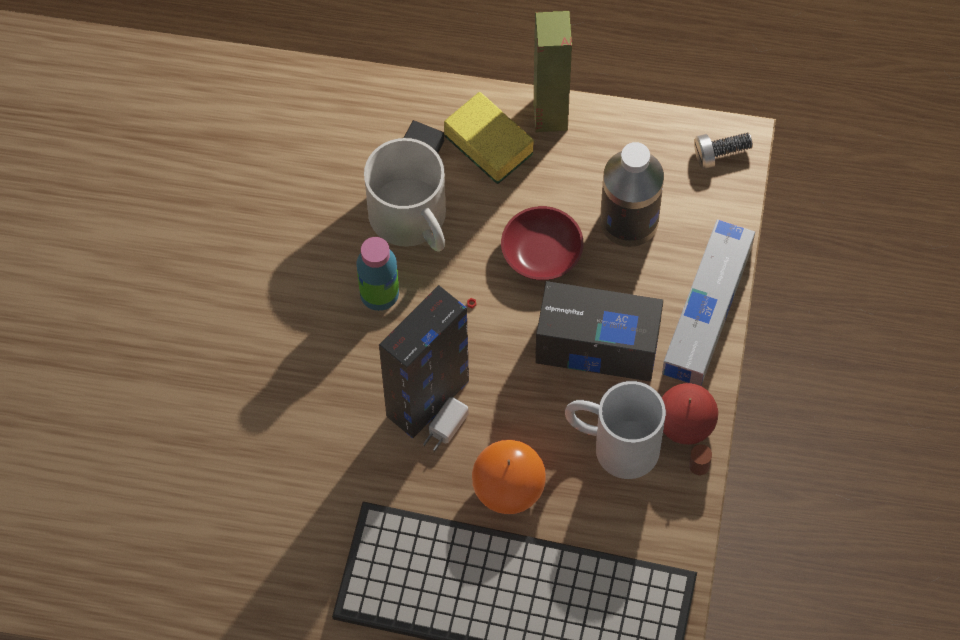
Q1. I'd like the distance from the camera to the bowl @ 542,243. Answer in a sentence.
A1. That's 9.2 ft.

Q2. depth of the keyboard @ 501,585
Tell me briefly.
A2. 8.6 ft.

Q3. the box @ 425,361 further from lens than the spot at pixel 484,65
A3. no

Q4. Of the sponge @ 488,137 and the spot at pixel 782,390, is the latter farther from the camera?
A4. yes

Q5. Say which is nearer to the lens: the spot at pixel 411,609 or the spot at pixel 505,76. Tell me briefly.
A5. The spot at pixel 411,609, it seems.

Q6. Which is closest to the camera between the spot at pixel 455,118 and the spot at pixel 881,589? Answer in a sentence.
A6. The spot at pixel 455,118 is closest.

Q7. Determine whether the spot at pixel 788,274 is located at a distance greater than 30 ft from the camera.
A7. no

